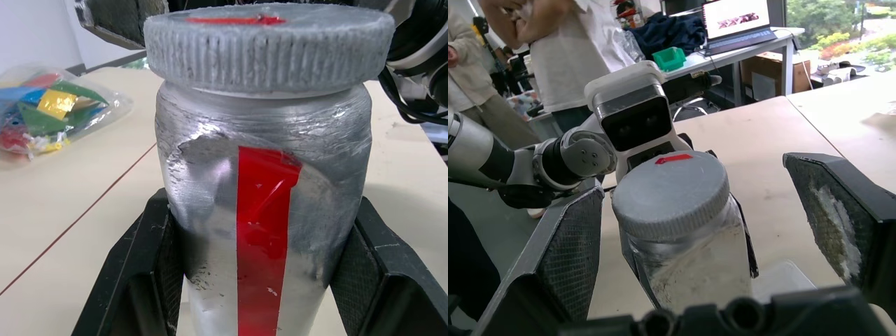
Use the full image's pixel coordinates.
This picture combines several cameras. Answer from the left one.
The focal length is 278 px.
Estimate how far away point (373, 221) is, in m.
0.067
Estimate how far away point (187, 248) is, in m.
0.072
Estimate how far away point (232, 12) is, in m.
0.062
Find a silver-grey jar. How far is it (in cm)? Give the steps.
Location: (259, 211)
Opposite edges: (162, 169), (365, 169)
Apparent size = 365 - 162 = 203 px
Real size ≈ 4.6 cm
Depth = focal length * real size / apparent size = 278 * 4.6 / 203 = 6.3 cm
